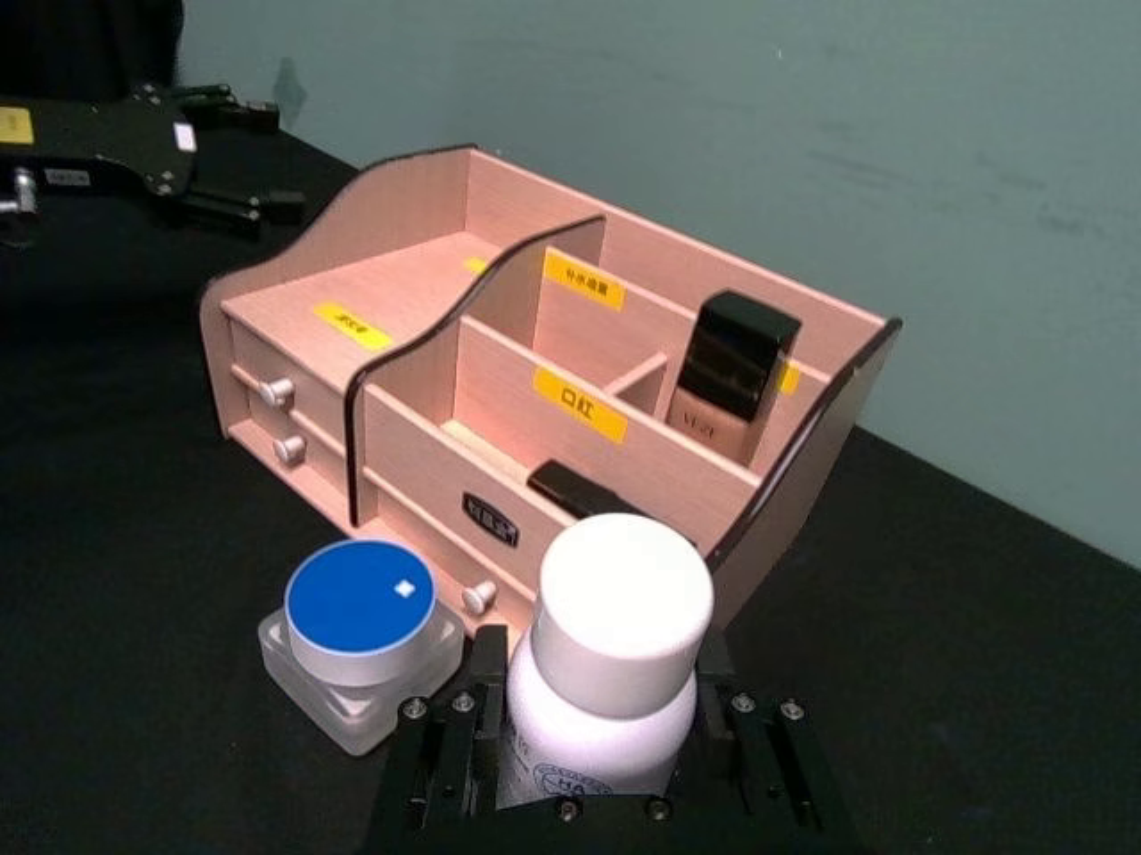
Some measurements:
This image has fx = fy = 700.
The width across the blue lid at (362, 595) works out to 5.3 centimetres.
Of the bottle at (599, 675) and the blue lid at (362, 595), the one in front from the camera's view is the bottle.
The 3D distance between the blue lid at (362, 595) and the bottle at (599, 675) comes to 15.4 centimetres.
